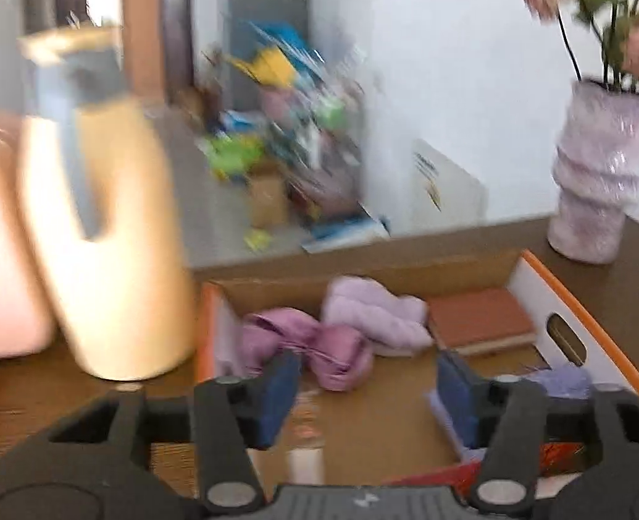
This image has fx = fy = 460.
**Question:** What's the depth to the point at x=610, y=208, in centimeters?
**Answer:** 50.5

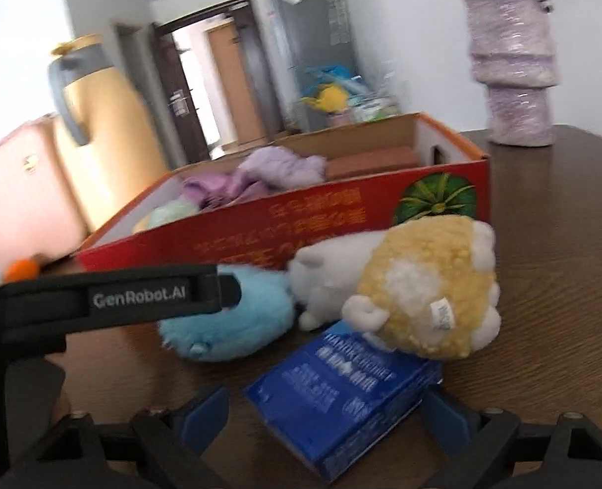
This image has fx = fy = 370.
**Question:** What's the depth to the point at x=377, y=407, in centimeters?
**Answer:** 12.8

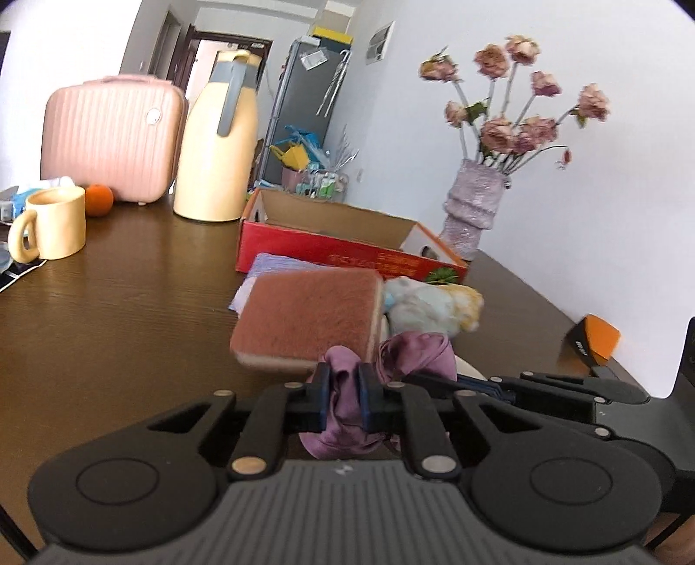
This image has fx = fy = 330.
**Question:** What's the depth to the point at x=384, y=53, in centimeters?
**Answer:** 177.2

